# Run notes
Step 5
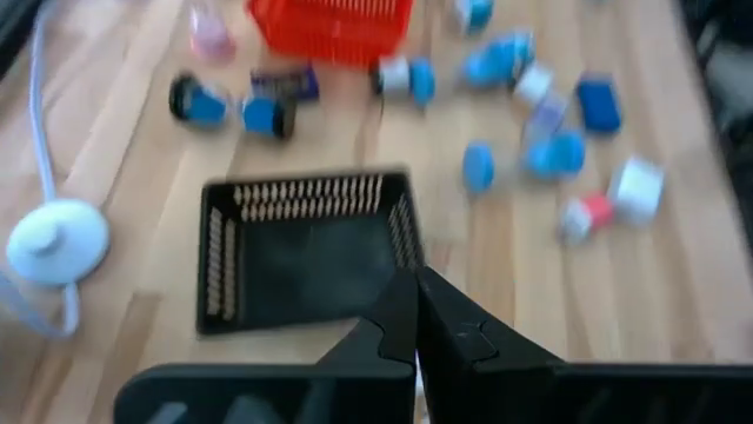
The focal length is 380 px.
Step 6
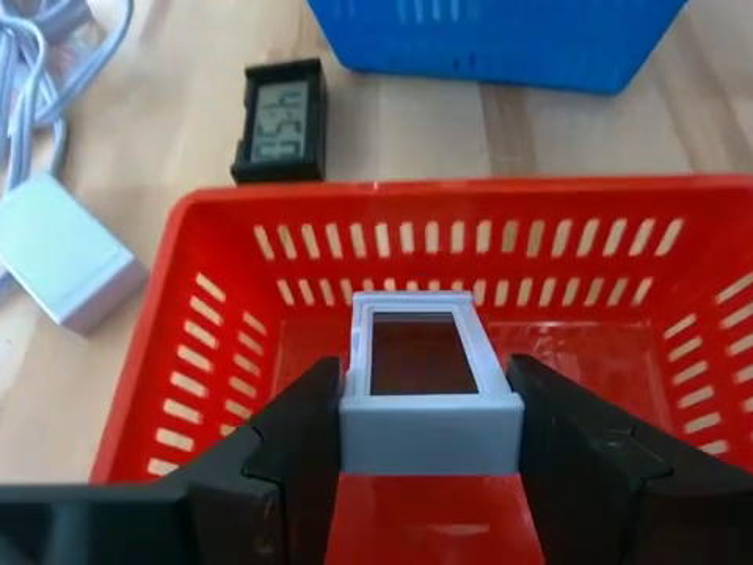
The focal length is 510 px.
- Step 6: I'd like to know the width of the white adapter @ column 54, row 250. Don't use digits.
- Three centimetres
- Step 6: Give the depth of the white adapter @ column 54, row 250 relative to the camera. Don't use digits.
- Nineteen centimetres
